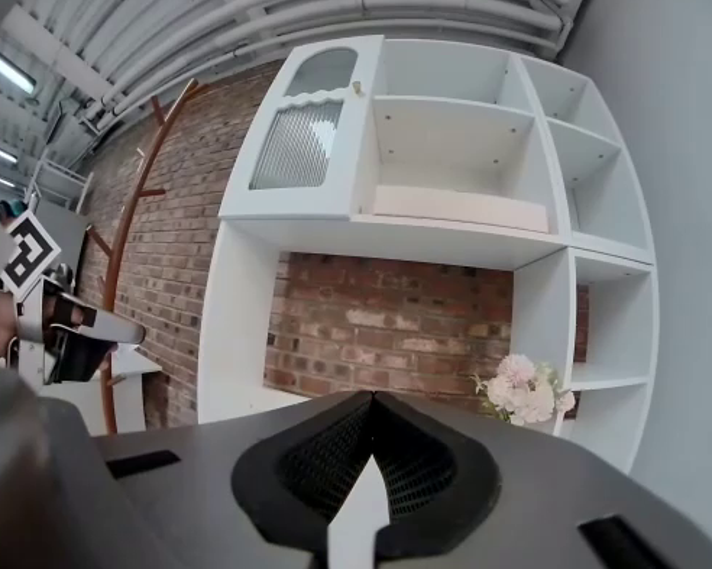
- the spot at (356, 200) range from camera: 0.395 m
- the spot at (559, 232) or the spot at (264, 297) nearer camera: The spot at (559, 232)
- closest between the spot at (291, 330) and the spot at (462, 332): The spot at (462, 332)
